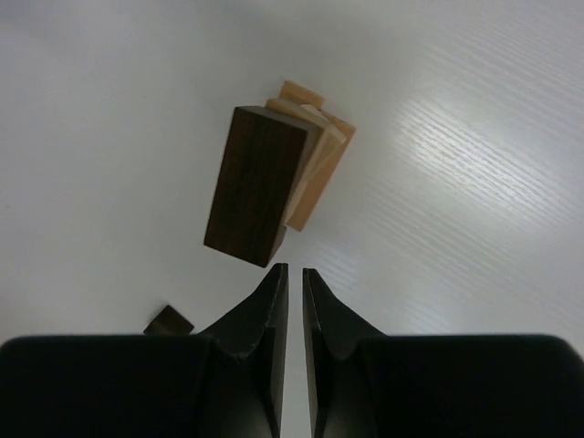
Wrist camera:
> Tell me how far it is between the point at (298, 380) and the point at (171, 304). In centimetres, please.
12 centimetres
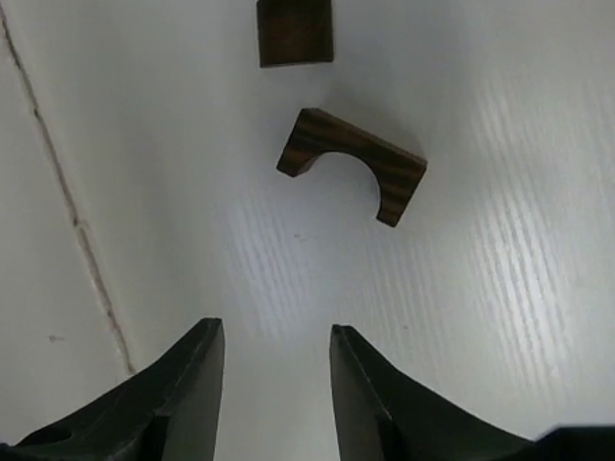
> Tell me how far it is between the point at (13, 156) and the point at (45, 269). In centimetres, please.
7 centimetres
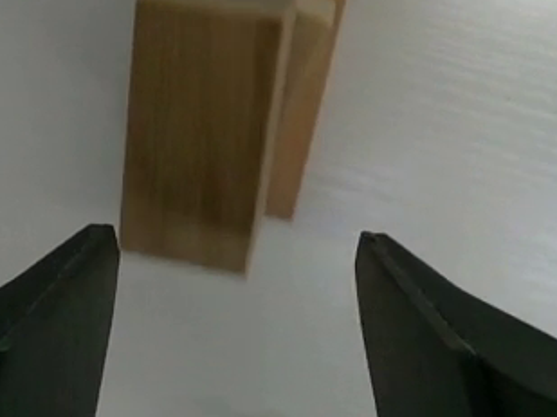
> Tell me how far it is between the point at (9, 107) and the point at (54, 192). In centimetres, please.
3 centimetres
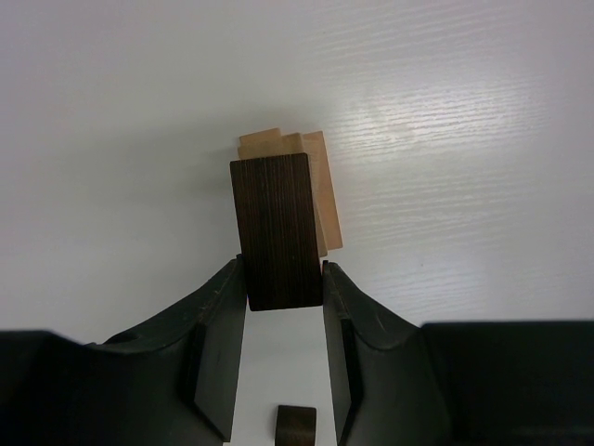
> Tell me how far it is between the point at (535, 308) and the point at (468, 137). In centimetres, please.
13 centimetres
